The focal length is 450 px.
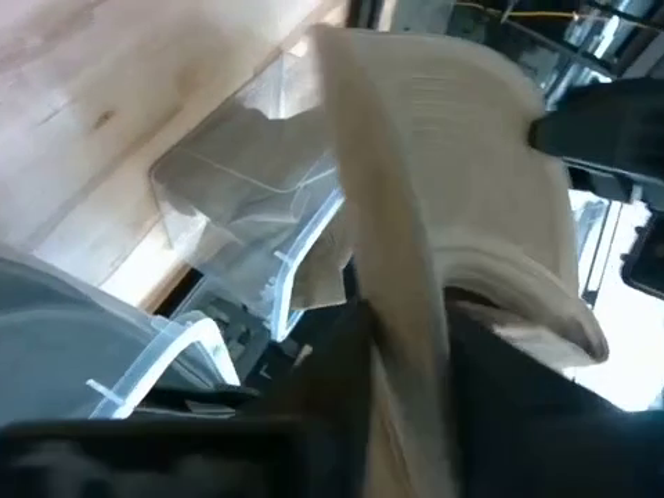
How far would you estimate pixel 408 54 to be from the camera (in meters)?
0.158

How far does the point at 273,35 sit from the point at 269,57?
0.072 ft

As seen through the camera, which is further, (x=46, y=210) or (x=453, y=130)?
(x=46, y=210)

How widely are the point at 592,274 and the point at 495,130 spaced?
3.320 metres

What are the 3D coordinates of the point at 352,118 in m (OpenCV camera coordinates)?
(0.005, -0.033, 0.113)

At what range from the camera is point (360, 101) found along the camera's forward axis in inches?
4.38

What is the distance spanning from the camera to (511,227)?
18.8cm

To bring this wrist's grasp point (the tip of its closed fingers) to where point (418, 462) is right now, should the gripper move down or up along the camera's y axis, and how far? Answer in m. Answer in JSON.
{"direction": "down", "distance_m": 0.027}

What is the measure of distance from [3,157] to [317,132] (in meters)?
0.240

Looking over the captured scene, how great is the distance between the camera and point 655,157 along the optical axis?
0.590ft

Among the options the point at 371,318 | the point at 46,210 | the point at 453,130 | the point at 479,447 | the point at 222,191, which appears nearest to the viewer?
the point at 479,447

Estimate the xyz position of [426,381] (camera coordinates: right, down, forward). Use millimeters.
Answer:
(19, 27, 91)

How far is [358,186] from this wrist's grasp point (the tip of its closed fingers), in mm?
36

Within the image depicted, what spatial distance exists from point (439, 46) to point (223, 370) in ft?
0.784

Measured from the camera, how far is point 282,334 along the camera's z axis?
0.447 meters

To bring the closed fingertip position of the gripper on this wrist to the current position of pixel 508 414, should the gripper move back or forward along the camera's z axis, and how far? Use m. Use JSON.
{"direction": "back", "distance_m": 0.047}

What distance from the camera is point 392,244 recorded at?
10.1cm

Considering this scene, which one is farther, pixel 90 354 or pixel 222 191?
pixel 222 191

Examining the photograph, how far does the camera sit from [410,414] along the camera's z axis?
9.5 cm

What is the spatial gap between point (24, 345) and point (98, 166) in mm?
157

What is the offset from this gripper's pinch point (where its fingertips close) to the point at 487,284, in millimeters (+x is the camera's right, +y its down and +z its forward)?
(43, -4, 66)

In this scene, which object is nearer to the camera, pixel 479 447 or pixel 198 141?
pixel 479 447

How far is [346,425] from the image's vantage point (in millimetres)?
64

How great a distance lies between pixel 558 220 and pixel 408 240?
0.127m

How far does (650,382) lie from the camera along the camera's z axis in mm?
2416

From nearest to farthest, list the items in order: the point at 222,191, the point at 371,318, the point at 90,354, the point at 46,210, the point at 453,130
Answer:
the point at 371,318 < the point at 453,130 < the point at 90,354 < the point at 46,210 < the point at 222,191

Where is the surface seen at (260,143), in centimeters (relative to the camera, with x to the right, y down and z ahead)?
(-6.2, -9.4, 40.6)
